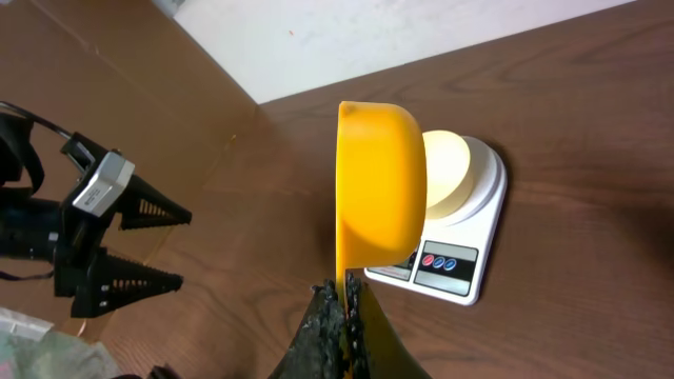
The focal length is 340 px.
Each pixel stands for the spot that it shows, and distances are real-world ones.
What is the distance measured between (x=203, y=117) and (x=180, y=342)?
25.44 inches

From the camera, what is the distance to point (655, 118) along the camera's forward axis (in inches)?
14.54

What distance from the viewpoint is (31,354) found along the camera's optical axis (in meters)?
0.77

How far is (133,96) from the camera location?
2.926 ft

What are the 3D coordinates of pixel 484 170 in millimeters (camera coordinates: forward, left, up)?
(414, -184, 21)

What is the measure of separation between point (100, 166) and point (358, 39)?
608 mm

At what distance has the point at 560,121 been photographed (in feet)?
1.43

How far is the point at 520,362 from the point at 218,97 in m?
1.02

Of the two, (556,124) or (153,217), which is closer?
(153,217)

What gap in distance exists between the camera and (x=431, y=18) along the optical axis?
0.63 m

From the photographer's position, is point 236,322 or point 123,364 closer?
point 236,322

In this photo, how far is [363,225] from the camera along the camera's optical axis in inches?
3.85

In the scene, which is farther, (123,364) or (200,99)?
(200,99)

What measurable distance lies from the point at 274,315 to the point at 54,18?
839 mm

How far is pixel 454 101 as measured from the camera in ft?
1.90

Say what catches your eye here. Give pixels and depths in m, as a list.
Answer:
- scoop [380, 190]: 0.097 m
- scale [462, 258]: 0.384 m

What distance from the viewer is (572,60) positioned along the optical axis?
48.0 cm

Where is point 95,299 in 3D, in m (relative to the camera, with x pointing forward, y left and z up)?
(0.288, 0.203, -0.095)
